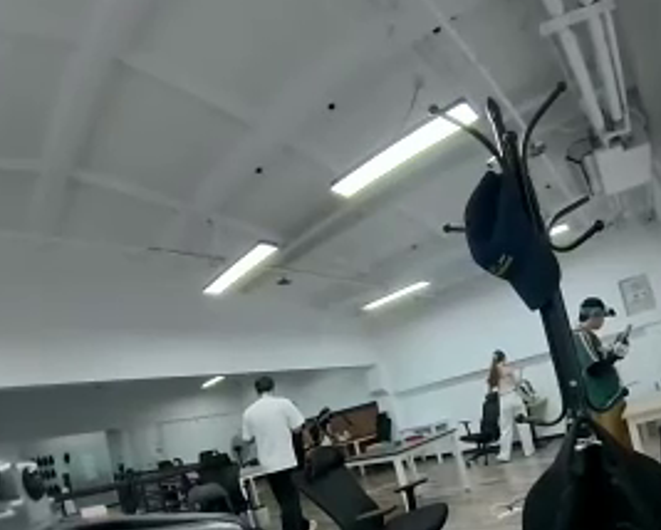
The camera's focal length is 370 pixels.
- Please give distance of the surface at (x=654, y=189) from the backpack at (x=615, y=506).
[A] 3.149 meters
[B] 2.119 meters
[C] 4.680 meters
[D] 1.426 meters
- C
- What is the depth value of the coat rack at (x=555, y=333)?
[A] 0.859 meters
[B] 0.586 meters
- B
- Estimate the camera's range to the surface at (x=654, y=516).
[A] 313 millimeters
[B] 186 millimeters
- A
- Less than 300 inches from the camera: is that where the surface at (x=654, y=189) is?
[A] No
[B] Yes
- B
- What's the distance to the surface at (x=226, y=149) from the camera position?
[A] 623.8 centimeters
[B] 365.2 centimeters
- B
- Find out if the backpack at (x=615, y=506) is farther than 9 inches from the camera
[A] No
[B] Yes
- B
